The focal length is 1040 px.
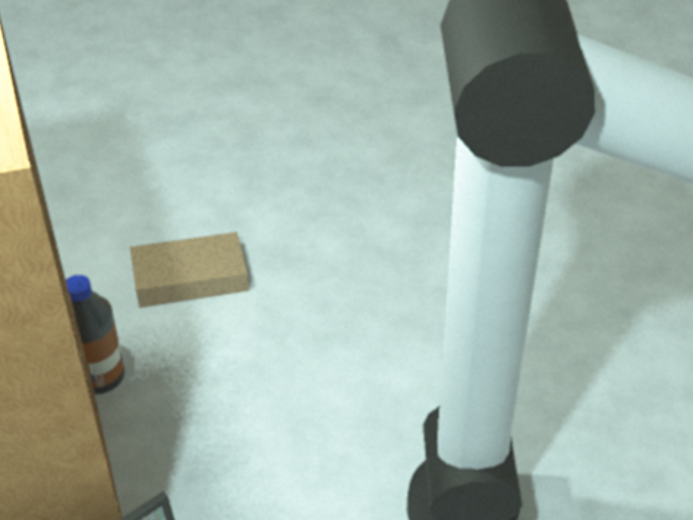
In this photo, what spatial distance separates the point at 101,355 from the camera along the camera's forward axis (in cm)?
124.8

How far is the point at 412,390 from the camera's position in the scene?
1.311 metres

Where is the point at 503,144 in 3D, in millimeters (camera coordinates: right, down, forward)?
(111, -82, 736)

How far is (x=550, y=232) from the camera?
1522 millimetres

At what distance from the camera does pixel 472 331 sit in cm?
91.2

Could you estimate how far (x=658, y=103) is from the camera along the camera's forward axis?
2.452ft

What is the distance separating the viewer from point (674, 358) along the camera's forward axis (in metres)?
1.359

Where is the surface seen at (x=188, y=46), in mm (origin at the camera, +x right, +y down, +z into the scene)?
(-272, -368, 1822)

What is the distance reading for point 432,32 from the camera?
187.7cm

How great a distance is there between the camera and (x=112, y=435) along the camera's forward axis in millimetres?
1253

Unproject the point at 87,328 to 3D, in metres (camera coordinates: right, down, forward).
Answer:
(-0.299, 0.080, 1.212)

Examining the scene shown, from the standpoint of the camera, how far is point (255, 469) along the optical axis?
122.4 cm
